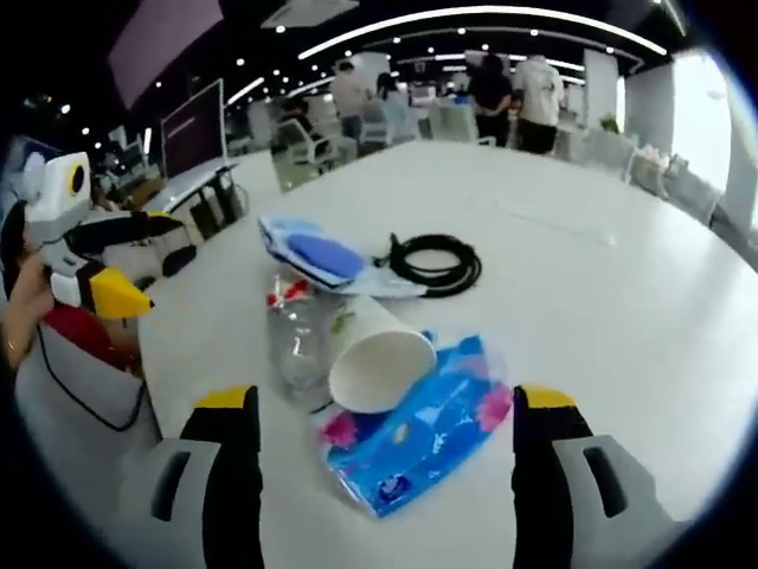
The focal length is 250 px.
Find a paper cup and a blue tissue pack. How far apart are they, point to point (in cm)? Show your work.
Paper cup: at (380, 356), depth ≈ 14.8 cm
Blue tissue pack: at (385, 456), depth ≈ 12.8 cm
Difference in the image plane ≈ 6.4 cm
Depth difference = 14.8 − 12.8 = 2.0 cm
Distance = √(difference in the image plane² + depth difference²) = √(6.4² + 2.0²) = 6.7 cm
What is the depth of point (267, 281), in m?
0.327
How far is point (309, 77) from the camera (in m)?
3.725
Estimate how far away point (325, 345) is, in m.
0.177
